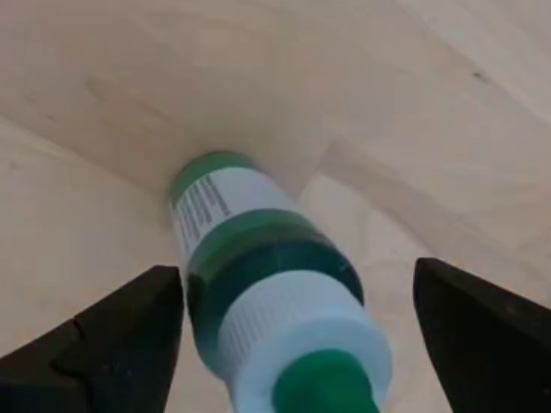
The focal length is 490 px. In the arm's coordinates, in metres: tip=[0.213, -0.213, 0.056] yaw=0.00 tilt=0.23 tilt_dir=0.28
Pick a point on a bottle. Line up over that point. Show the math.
Bottle: at (289, 338)
Where the gripper would land: (300, 275)
Gap right in the image ≈ -0.013 m
Gap up in the image ≈ 0.006 m (measured parallel to the ground, though from here the point appears below the landing spot)
Image right, in the arm's axes = (cos(yaw), sin(yaw)) = (cos(0.00), sin(0.00)) = (1.000, 0.000)
Image up, in the arm's axes = (-sin(yaw), cos(yaw)) = (0.000, 1.000)
Move = gap right * image right + gap up * image up = -0.013 * (1.000, 0.000) + 0.006 * (0.000, 1.000) = (-0.013, 0.006) m
New position = tip + move = (0.213, -0.213) + (-0.013, 0.006) = (0.200, -0.207) m
Length of the move = sqrt((-0.013)^2 + 0.006^2) = 0.014 m
Lined up before moving (within 0.02 m)? 0.014 < 0.02, so yes
